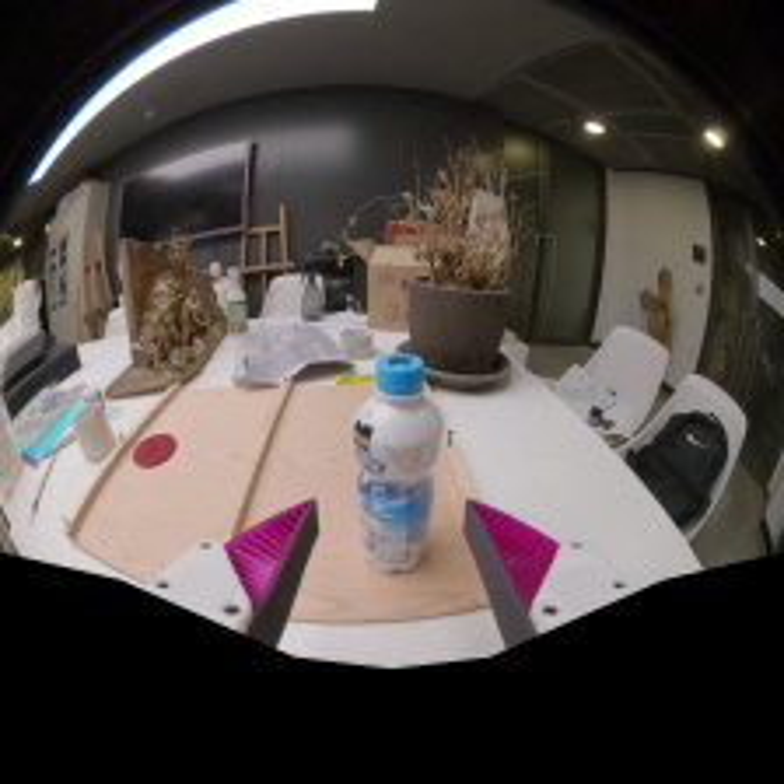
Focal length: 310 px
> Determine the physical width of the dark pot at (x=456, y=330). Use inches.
7.5
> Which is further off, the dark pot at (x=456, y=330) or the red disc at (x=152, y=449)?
dark pot
